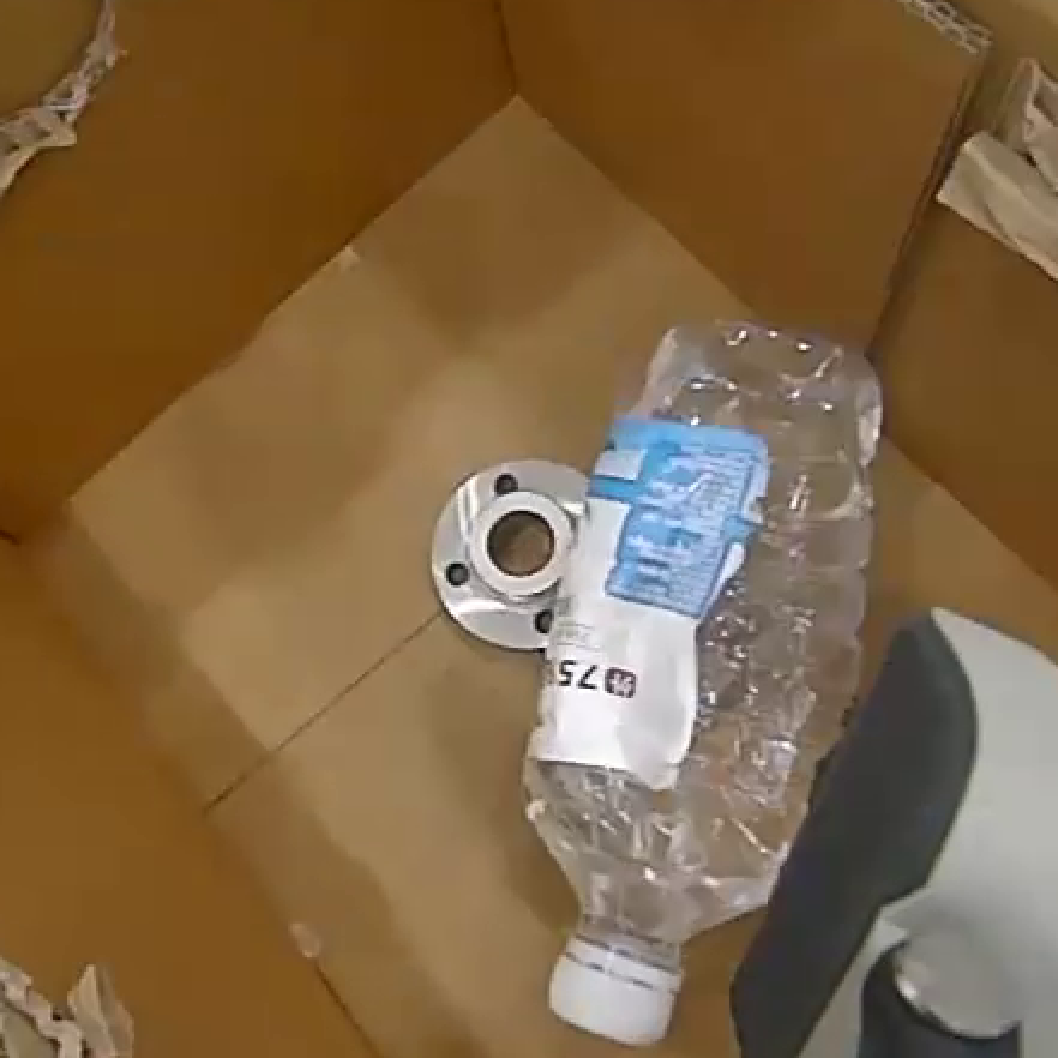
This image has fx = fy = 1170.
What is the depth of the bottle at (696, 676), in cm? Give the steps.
Actual size ≈ 18.2 cm
Endpoints: (597, 1035), (792, 335)
Size in pixels = √((792 − 597)² + (1035 − 335)²) = 727 px
Distance from the camera = focal length × actual size ÷ size in pixels = 1170 × 18.2 ÷ 727 = 29.3 cm
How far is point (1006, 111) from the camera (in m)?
0.188
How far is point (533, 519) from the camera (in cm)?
34.6
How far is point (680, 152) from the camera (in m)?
0.304
